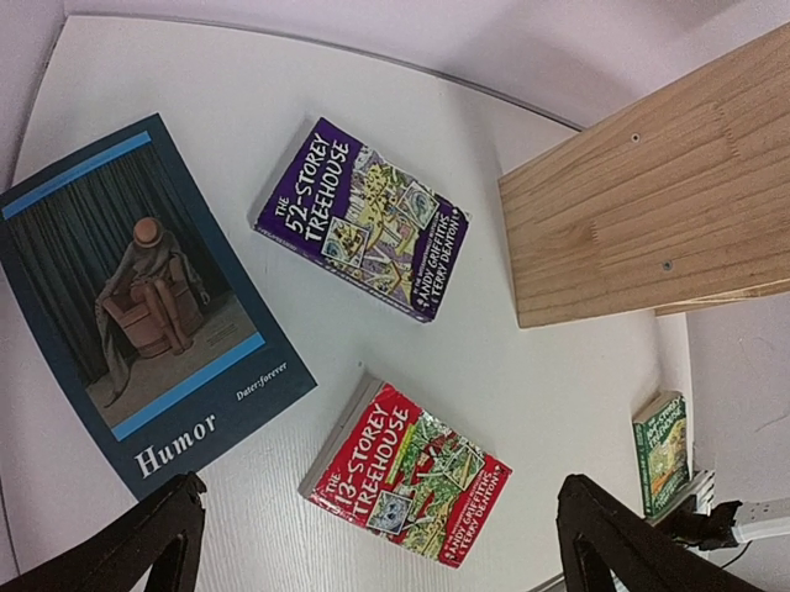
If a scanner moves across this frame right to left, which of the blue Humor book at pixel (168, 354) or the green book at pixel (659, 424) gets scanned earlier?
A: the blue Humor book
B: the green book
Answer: B
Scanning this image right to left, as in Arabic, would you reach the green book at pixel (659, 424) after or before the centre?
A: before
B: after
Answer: A
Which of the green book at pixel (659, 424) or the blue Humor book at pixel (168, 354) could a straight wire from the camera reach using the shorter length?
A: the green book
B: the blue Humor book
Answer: B
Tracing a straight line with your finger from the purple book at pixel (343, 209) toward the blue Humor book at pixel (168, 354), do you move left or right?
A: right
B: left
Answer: B
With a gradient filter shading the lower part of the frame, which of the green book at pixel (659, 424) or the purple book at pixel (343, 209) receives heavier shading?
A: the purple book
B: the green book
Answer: B
